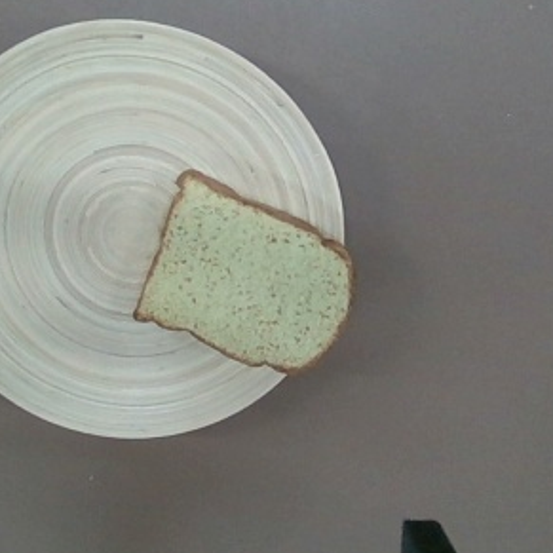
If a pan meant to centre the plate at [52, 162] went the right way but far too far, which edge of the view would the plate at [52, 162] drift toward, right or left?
Right
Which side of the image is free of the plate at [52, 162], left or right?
Right
